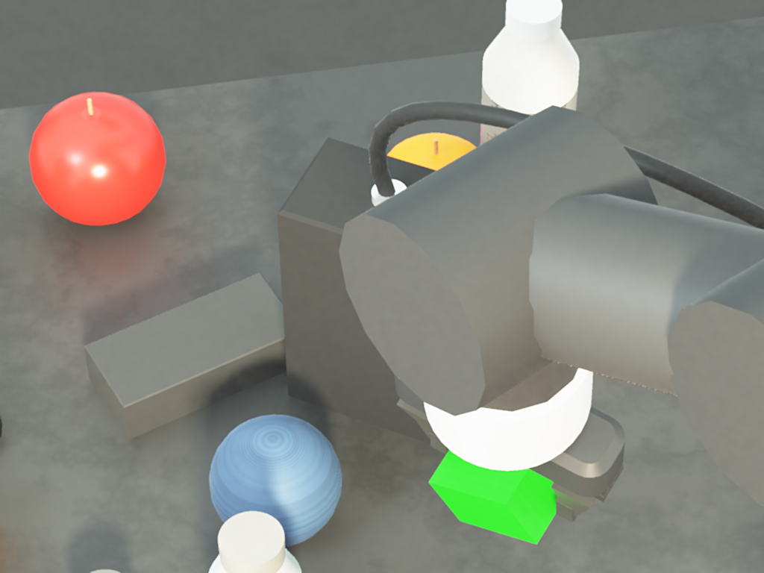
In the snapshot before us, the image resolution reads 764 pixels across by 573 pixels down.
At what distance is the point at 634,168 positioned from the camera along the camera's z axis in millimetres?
848

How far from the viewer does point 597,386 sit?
1.201 meters

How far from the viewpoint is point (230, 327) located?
1.194 meters

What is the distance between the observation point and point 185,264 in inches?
49.79

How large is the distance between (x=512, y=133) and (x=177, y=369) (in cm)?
36.5

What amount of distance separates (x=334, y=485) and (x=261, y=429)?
46mm

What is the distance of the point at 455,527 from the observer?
113.8cm

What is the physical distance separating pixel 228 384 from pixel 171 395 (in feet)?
0.114

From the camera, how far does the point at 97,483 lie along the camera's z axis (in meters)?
1.159

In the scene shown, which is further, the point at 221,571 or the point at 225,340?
the point at 225,340

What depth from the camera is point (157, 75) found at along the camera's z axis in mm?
2560

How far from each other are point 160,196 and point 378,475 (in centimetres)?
24.3

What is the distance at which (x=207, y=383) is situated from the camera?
1180mm

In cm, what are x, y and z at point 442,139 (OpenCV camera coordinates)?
(3.4, -8.2, 124.0)

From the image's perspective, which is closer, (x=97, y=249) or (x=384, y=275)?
(x=384, y=275)

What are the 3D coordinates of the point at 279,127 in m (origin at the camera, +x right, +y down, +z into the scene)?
(-0.062, -0.096, 1.340)

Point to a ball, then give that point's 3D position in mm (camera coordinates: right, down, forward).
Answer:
(277, 474), at (-51, 92, 1085)
